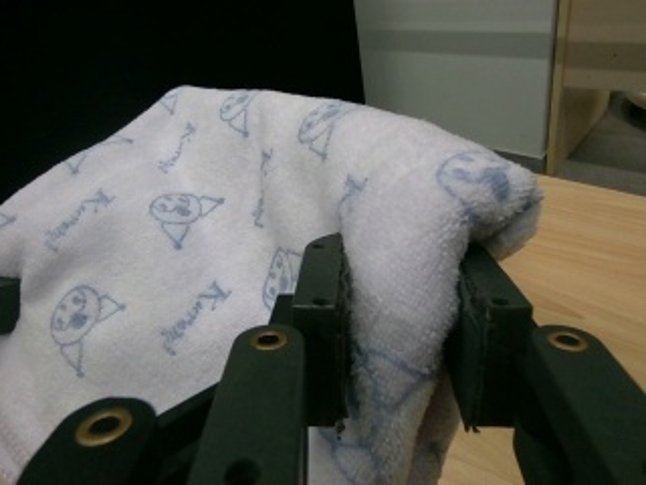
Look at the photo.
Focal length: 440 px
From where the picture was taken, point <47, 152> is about 92.6 centimeters away.
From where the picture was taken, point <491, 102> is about 142.7 centimeters away.
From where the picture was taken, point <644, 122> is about 156.3 centimeters away.
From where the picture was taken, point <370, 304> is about 8.7 centimeters away.
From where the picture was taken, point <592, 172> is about 139.8 centimeters away.
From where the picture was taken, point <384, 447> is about 8.6 centimeters away.
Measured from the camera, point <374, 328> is 8.6 centimeters away.
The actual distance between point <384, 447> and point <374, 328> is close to 2.4 centimeters.
